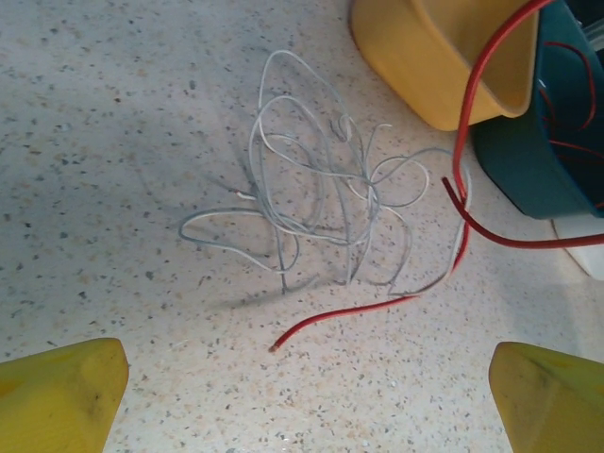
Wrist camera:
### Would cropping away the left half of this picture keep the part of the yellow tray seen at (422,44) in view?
yes

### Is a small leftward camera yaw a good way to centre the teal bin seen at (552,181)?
no

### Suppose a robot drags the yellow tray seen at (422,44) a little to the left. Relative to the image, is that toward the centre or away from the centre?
toward the centre

